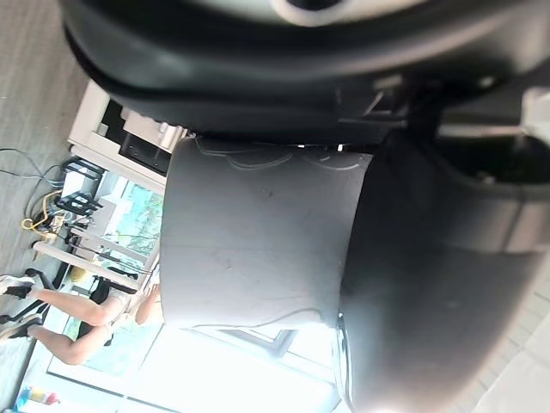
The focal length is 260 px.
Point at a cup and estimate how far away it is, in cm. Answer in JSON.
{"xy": [257, 241], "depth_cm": 7.1}
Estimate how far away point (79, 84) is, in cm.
136.1
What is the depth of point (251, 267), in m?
0.07
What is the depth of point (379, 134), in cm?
7.1
